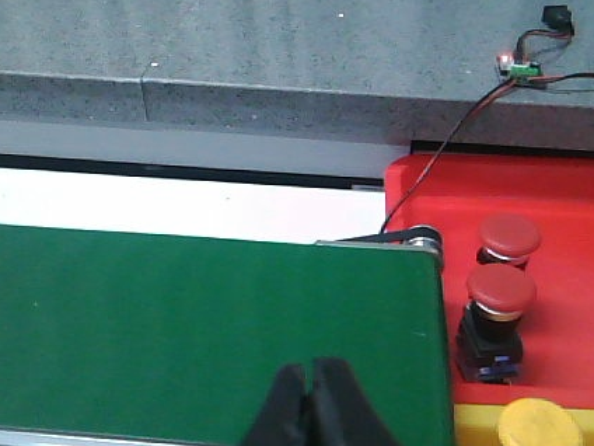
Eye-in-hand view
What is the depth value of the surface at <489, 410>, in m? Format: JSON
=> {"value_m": 0.378}
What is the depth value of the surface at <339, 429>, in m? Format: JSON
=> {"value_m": 0.088}
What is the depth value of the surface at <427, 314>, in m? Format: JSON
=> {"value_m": 0.380}
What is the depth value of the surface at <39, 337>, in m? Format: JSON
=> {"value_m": 0.365}
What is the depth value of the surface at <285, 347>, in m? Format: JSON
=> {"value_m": 0.362}
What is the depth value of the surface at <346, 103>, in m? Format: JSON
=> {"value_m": 0.541}
